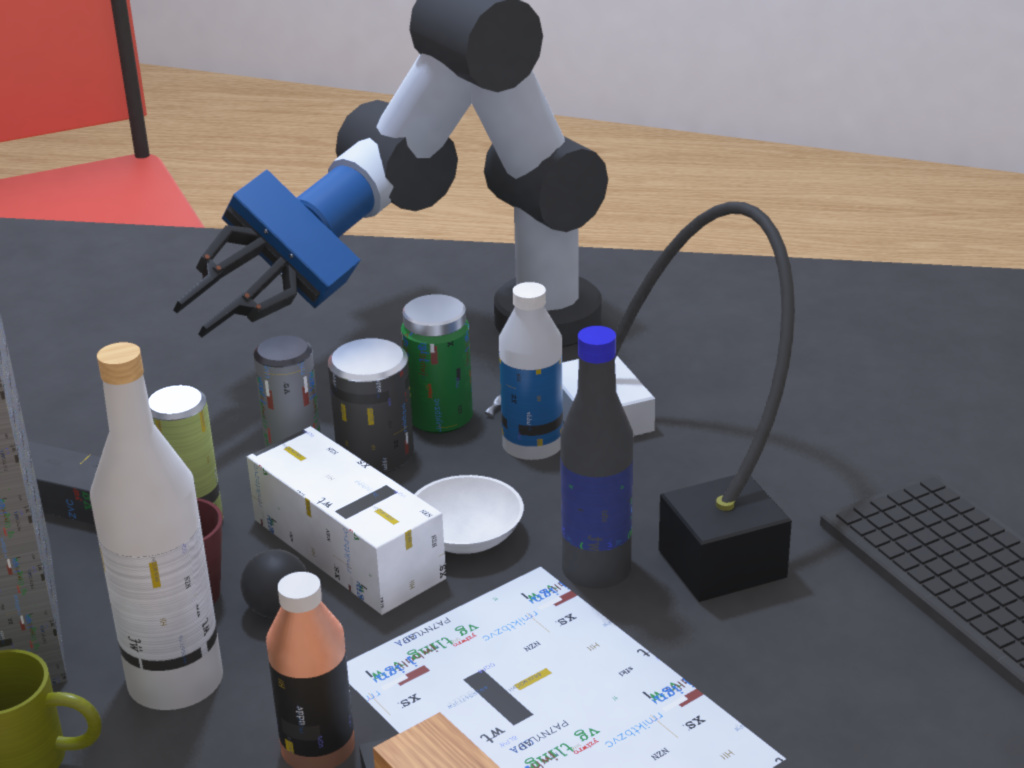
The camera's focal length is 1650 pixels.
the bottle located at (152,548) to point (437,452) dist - 43 centimetres
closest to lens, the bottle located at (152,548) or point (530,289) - the bottle located at (152,548)
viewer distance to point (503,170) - 169 centimetres
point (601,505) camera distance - 136 centimetres
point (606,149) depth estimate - 422 centimetres
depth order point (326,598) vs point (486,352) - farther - point (486,352)
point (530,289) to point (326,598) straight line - 34 centimetres
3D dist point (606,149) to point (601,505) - 295 centimetres
